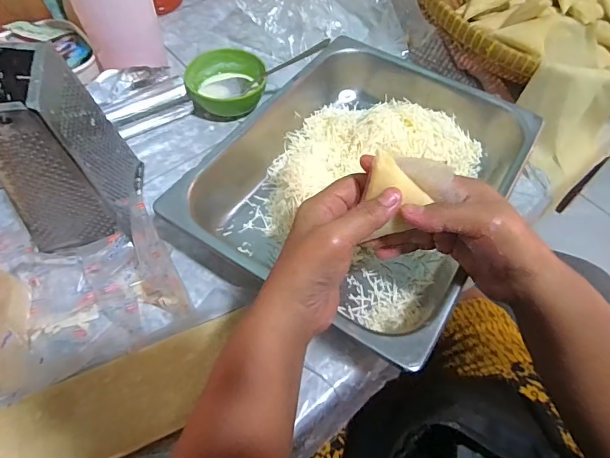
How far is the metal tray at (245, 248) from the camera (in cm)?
44.1
